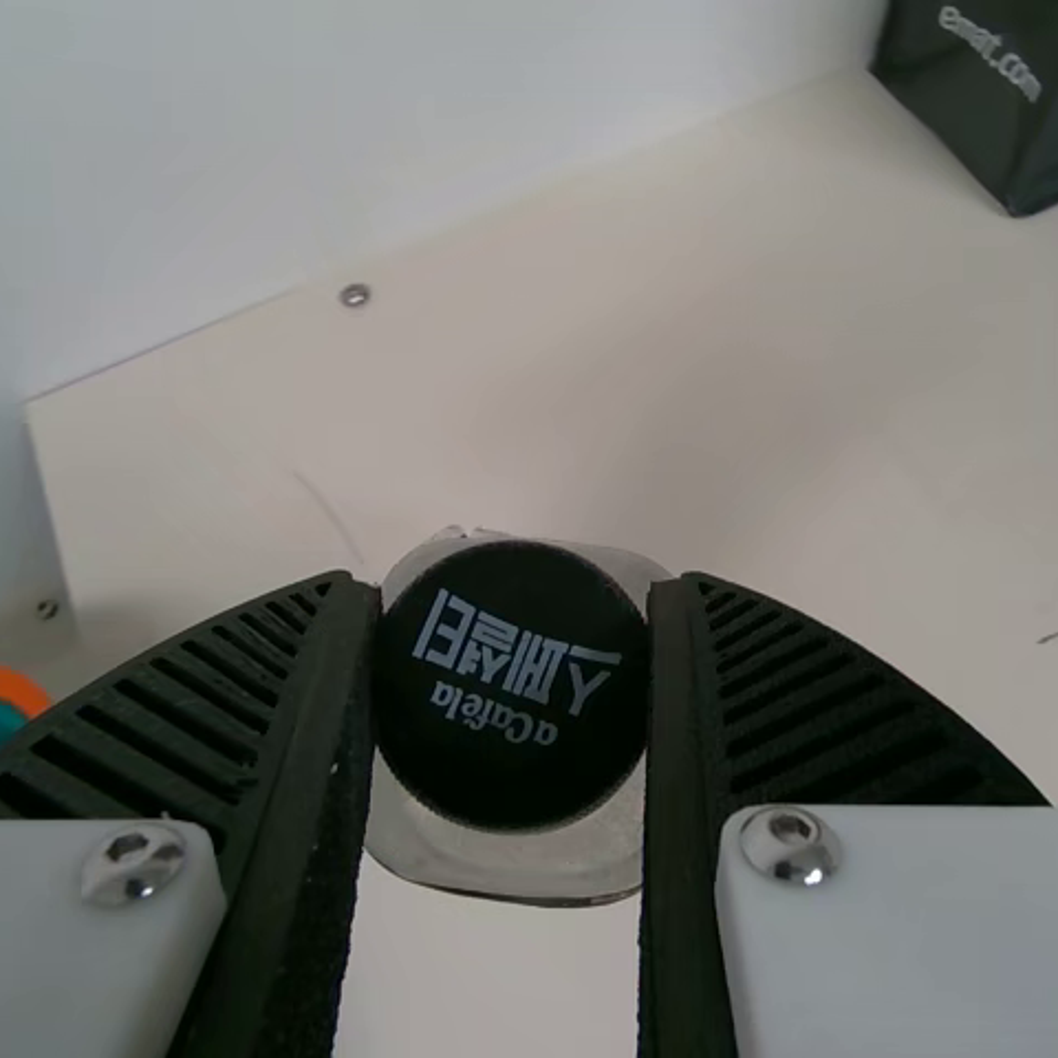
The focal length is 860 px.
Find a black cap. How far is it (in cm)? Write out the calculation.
Position in the image: (514, 649)
Edges: (511, 543), (511, 827)
Size in the image = 827 - 543 = 284 px
True size ≈ 3.7 cm
Depth = focal length * true size / size in the image = 860 * 3.7 / 284 = 11.2 cm
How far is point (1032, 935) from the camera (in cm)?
6.0
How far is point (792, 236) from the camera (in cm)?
43.8
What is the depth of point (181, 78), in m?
0.333
